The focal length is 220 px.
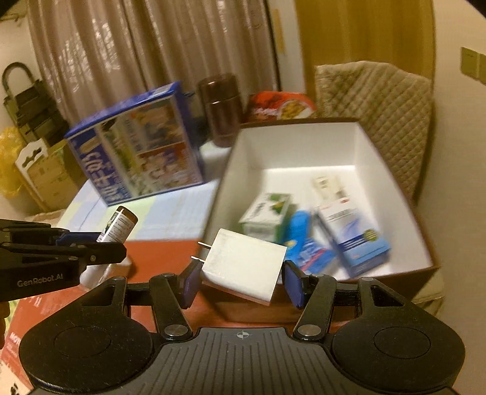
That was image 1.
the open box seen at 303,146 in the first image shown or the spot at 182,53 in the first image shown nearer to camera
The nearer one is the open box seen at 303,146 in the first image shown.
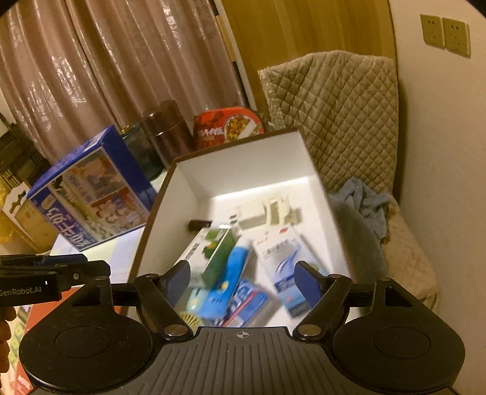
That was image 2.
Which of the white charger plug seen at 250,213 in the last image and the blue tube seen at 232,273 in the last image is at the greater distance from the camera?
It's the white charger plug.
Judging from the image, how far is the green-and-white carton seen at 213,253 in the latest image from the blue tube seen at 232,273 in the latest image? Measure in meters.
They're about 0.039 m apart.
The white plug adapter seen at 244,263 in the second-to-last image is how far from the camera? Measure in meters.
The camera is 0.130 m from the white plug adapter seen at 244,263 in the second-to-last image.
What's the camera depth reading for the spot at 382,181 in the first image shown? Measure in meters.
About 0.300 m from the camera.
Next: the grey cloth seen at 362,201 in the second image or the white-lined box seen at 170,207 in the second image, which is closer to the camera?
The white-lined box is nearer the lens.
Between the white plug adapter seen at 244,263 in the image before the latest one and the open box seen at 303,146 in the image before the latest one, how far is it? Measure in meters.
Estimated: 0.380 m.
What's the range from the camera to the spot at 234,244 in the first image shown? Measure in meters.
Roughly 0.138 m from the viewpoint.
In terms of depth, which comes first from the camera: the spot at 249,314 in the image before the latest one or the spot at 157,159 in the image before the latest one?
The spot at 249,314 in the image before the latest one.
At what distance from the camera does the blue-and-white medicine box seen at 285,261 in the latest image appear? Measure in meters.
Maybe 0.287 m.
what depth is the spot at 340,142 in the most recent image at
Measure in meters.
0.613 m or so.
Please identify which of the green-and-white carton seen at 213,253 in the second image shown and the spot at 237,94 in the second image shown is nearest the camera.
The green-and-white carton seen at 213,253 in the second image shown, it seems.
